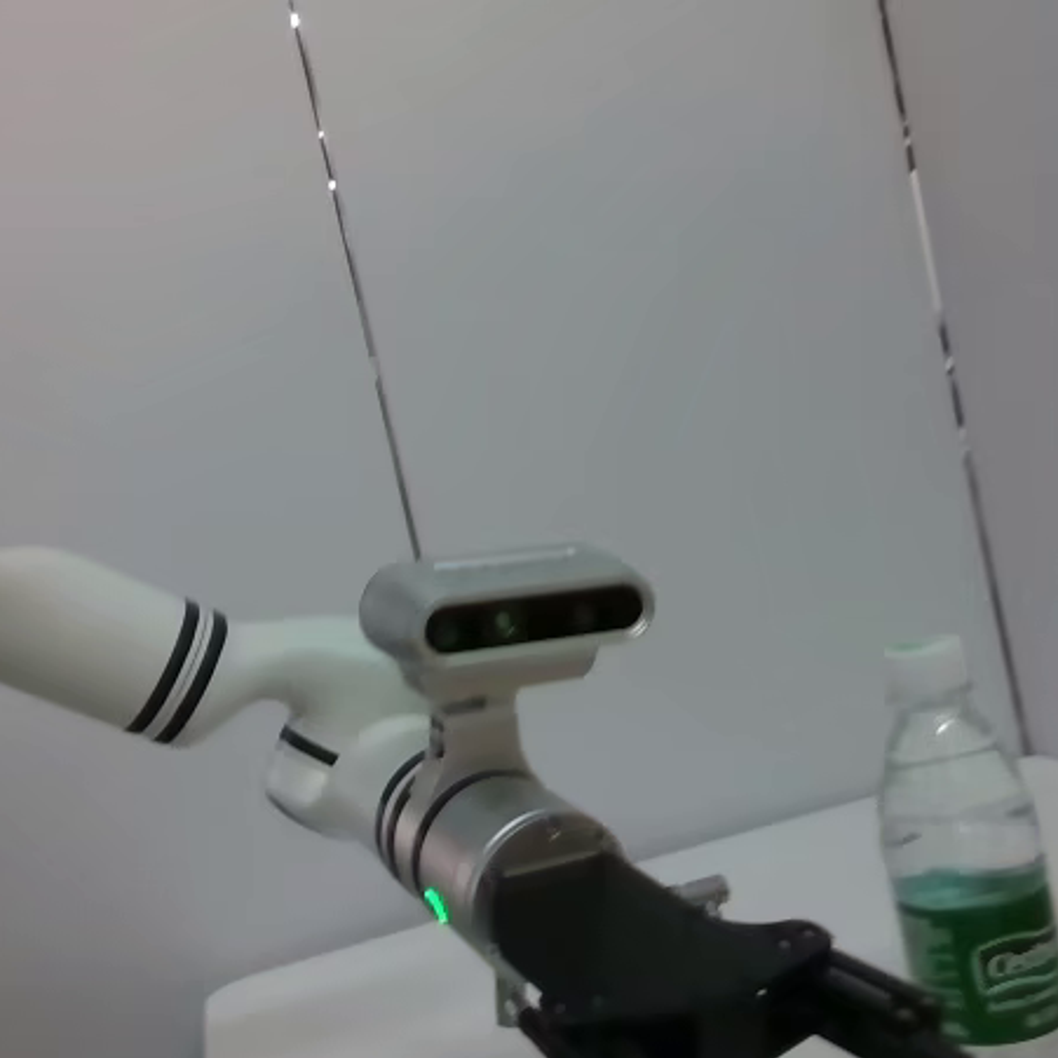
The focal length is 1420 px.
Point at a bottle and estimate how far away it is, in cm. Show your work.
Location: (977, 927)
Opposite edges: (894, 901), (1048, 868)
Size in pixels = √((1048 - 894)² + (901 - 868)²) = 157 px
True size ≈ 5.8 cm
Depth = focal length · true size / size in pixels = 1420 · 5.8 / 157 = 52.5 cm
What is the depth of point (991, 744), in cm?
53.9
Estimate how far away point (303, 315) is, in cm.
90.5
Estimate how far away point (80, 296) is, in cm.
86.7
